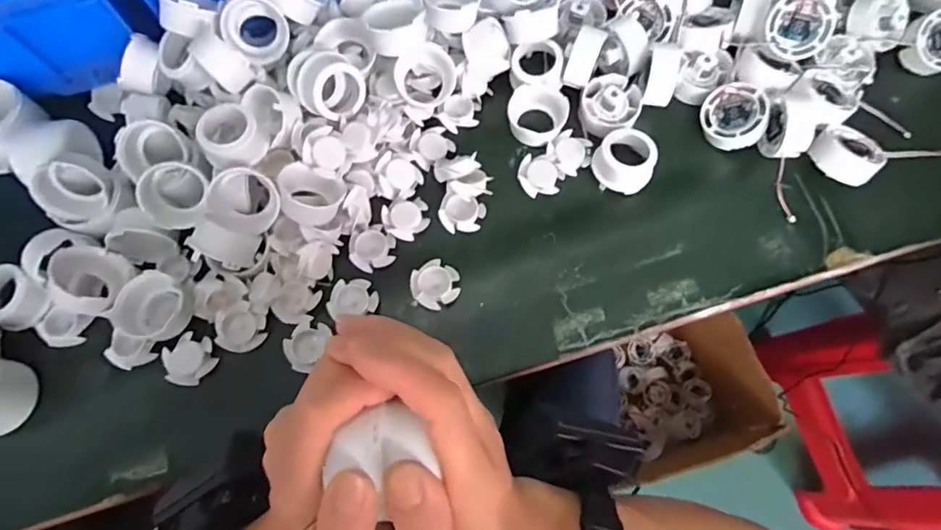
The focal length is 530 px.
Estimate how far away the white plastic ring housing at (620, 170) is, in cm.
47.4
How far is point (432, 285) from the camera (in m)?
0.438
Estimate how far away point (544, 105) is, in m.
0.473
